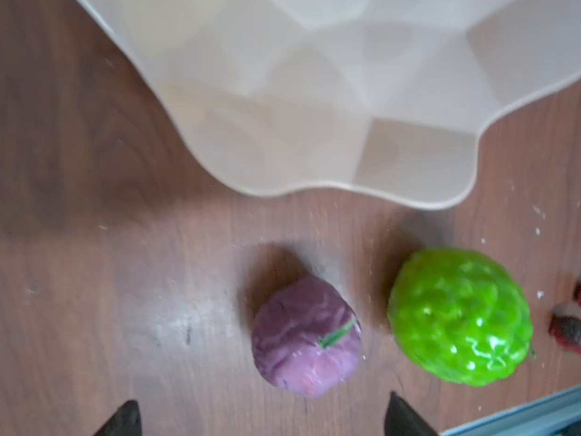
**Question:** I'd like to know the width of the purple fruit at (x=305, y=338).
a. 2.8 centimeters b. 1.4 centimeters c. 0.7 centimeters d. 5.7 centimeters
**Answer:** d. 5.7 centimeters

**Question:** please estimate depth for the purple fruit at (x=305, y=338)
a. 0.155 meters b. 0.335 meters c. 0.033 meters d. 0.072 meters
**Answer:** a. 0.155 meters

